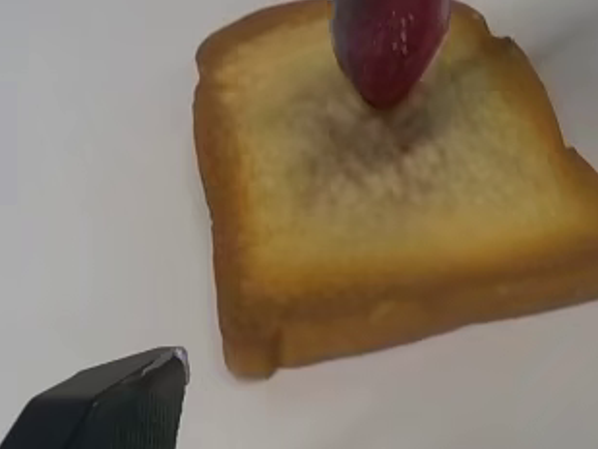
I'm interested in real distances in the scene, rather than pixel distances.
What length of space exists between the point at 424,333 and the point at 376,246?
0.03 m

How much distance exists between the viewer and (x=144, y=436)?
0.283 ft

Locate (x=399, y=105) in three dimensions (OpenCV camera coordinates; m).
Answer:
(0.029, -0.034, 0.224)

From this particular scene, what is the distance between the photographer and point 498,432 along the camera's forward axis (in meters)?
0.17

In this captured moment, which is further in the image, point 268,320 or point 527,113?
point 527,113

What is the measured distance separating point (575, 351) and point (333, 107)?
0.318 ft

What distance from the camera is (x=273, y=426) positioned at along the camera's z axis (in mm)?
178

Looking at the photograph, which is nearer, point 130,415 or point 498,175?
point 130,415

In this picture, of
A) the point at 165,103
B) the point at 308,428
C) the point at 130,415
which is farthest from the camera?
the point at 165,103

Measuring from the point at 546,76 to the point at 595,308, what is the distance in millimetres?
101

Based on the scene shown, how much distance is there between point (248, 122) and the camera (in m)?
0.22

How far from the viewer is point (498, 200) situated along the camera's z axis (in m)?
0.20

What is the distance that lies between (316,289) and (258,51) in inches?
3.88

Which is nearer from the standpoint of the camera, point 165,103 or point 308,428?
point 308,428

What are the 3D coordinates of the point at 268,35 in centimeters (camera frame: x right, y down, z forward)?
(-0.9, -6.0, 25.4)

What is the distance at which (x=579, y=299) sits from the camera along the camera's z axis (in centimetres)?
19.2

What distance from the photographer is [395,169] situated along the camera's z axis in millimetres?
206

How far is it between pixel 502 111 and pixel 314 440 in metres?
0.11

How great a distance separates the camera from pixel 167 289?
21.2 cm

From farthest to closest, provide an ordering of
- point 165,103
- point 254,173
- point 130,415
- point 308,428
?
point 165,103
point 254,173
point 308,428
point 130,415

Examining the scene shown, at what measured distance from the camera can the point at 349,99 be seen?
0.23 meters

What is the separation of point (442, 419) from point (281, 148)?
3.41 inches

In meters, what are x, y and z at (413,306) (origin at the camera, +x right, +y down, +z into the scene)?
(0.027, 0.020, 0.180)
